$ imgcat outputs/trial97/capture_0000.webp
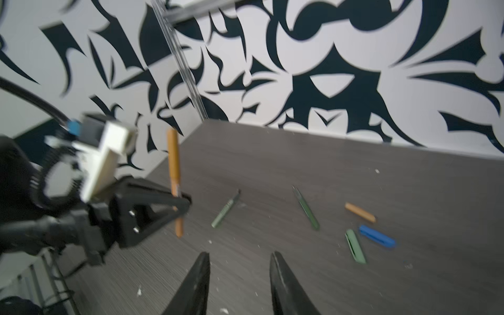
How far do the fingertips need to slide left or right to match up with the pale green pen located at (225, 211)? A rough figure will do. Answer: left 38 millimeters
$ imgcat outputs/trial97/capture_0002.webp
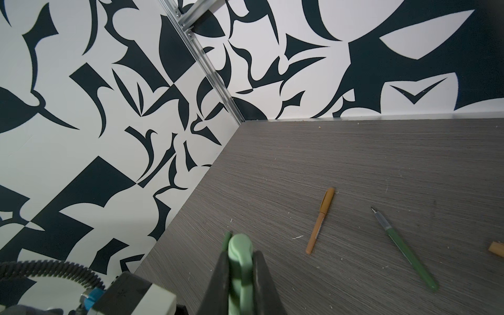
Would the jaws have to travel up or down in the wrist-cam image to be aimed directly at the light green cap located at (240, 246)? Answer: up
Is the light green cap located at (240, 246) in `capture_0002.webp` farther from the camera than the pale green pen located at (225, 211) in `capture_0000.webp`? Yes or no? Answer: no
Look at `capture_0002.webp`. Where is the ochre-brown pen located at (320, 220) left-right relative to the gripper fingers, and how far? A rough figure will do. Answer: right 163 millimeters
